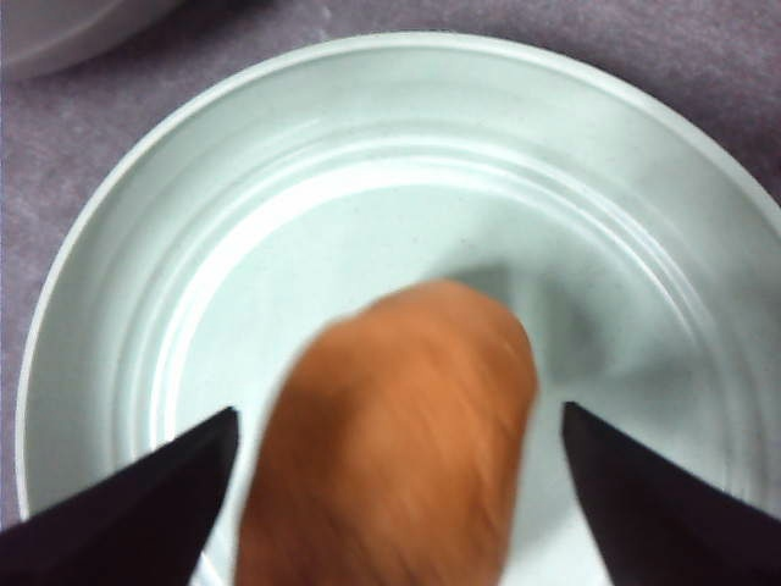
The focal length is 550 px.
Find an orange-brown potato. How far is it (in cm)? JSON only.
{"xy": [383, 485], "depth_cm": 8.9}
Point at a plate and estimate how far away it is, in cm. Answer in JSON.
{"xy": [359, 167], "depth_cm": 14.3}
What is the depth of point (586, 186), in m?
0.125
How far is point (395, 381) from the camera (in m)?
0.093
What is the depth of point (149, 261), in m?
0.154
